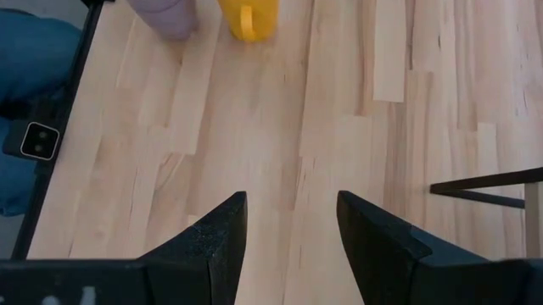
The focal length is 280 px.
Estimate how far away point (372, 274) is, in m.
0.078
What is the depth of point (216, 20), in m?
0.419
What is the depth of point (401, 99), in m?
0.375
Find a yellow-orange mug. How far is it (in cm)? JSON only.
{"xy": [249, 13], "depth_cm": 32.3}
